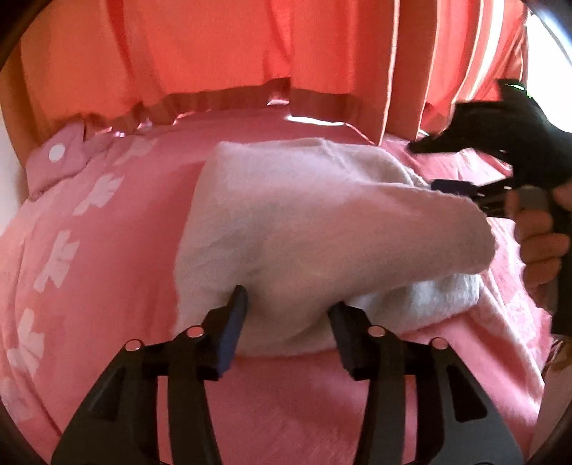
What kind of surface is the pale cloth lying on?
It is lying on a pink fabric cover with a pale flower pattern.
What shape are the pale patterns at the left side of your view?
They are shaped like simple flowers with several petals.
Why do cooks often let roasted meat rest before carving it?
Resting helps the meat hold on to its juices when it is cut.
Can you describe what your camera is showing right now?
A pale grey or whitish cloth is bunched up on a pink flower-patterned cover, with black gripper fingers in front of it, another black gripper and part of a hand at the right, and orange-red curtain-like fabric behind.
Estimate the camera's range to the pink bedspread seen at (118, 257).
19 cm
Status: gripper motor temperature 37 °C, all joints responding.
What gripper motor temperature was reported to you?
The reported gripper motor temperature is 37 °C.
